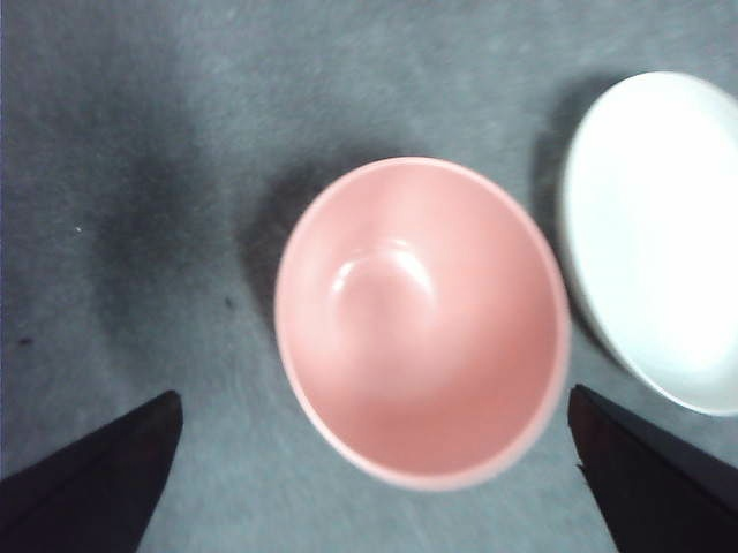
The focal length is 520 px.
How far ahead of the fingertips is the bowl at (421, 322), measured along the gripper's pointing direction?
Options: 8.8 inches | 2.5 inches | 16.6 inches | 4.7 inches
4.7 inches
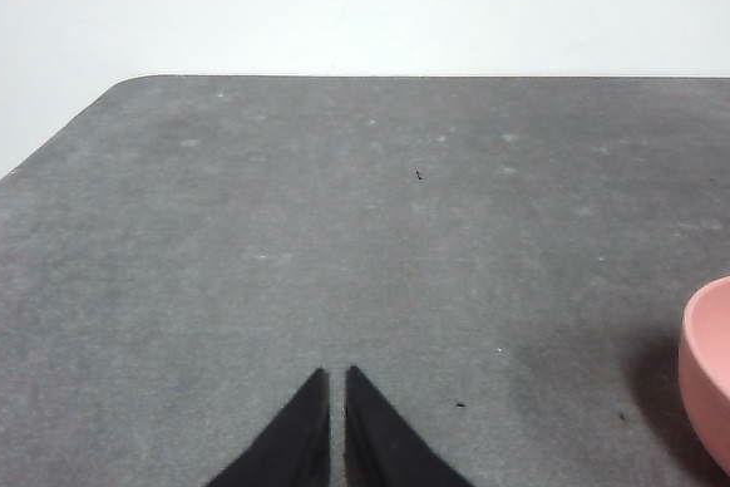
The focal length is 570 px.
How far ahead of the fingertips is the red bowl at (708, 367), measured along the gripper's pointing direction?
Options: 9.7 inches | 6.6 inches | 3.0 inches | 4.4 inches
3.0 inches
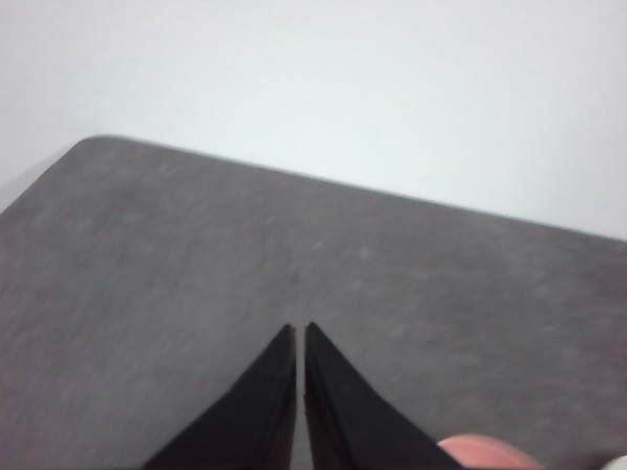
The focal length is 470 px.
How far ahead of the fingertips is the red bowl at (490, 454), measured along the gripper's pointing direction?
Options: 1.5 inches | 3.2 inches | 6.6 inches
6.6 inches
